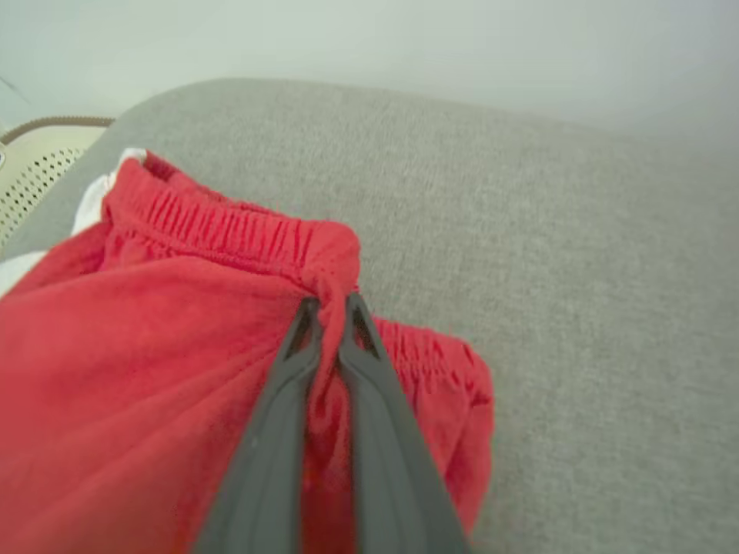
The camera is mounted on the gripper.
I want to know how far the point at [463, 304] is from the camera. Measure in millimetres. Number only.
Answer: 113
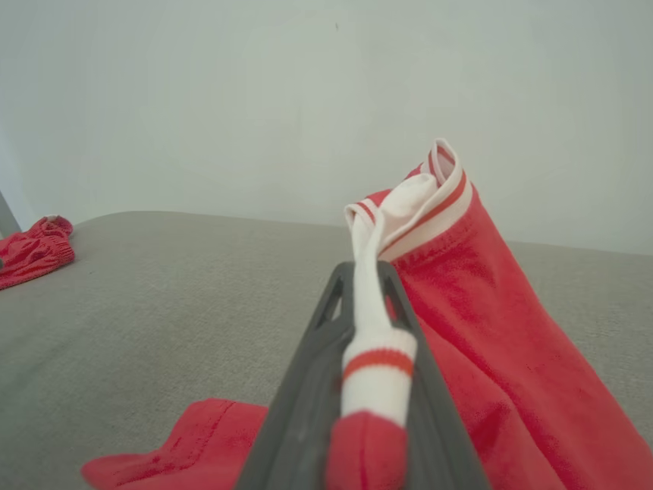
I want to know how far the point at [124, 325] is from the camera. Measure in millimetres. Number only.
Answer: 334
